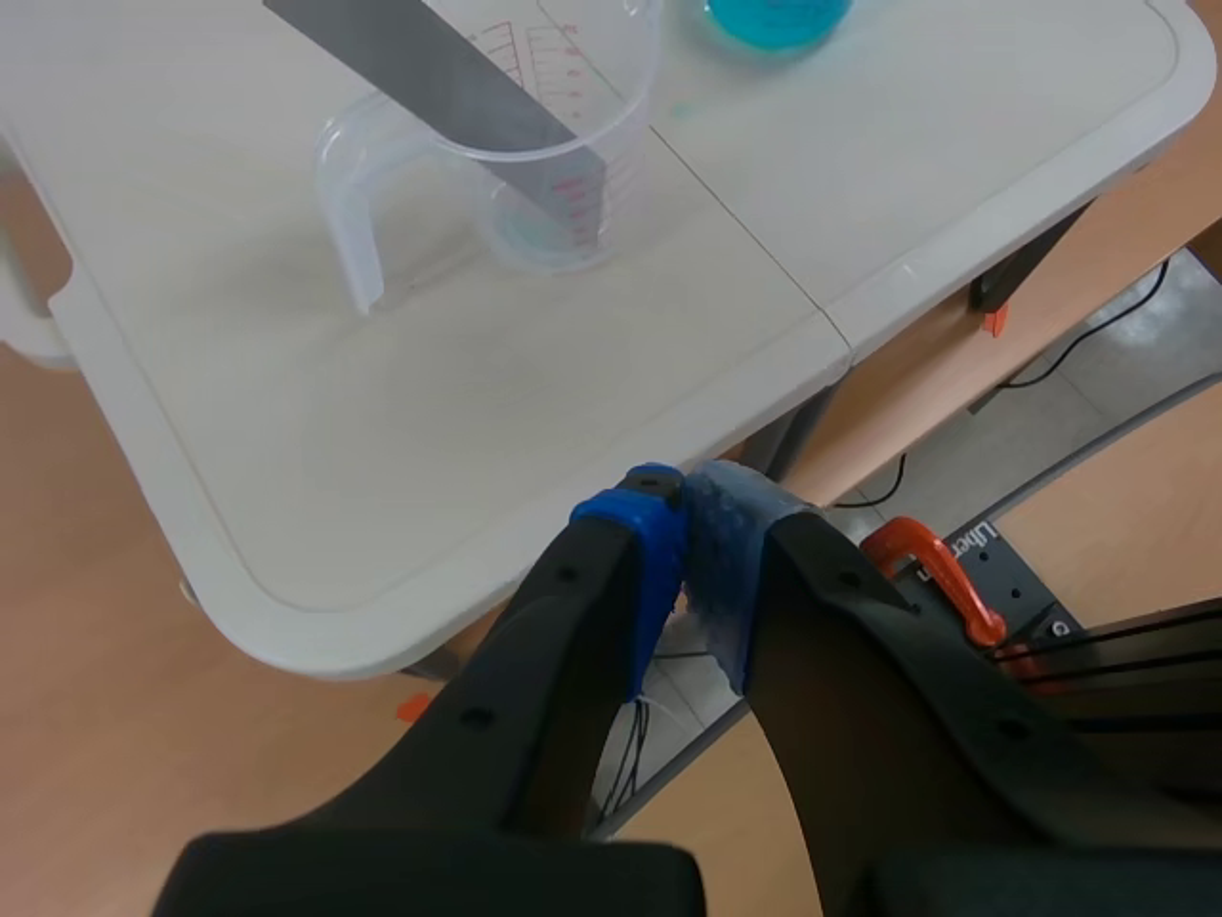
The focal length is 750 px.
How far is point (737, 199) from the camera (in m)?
0.347
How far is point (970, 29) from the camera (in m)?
0.381
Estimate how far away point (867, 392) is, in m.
0.556
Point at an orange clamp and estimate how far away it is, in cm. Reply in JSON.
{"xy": [936, 574], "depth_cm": 48.4}
